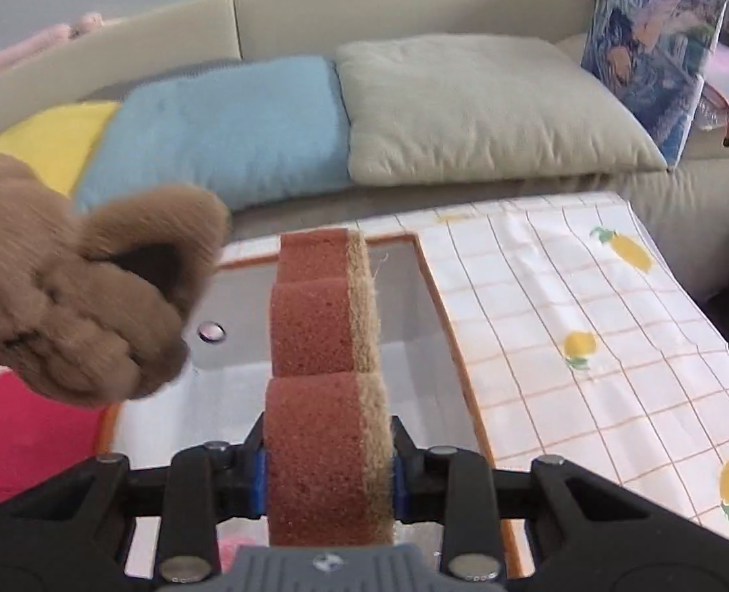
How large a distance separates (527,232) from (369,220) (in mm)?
201

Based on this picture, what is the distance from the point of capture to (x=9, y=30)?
112.1cm

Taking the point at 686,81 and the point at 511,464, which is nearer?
the point at 511,464

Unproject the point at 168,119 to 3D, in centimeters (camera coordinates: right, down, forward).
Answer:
(-30.3, -28.0, 70.0)

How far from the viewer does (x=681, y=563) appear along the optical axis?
0.167 ft

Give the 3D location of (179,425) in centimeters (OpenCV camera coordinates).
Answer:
(-15.2, 10.6, 37.9)

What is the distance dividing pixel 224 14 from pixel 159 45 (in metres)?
0.193

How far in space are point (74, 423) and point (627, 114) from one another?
77.0cm

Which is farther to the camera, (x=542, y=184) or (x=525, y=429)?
(x=542, y=184)

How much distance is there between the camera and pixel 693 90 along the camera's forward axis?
628 millimetres

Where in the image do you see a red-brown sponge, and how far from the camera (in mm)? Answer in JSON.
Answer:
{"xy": [326, 353], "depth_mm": 129}

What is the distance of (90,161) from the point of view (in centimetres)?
68.4

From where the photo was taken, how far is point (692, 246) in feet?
2.387

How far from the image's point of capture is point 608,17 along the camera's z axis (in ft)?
2.449

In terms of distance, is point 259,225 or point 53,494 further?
point 259,225

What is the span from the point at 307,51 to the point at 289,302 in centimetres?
119.2

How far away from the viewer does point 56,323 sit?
13.3 centimetres

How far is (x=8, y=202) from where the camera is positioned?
117 millimetres
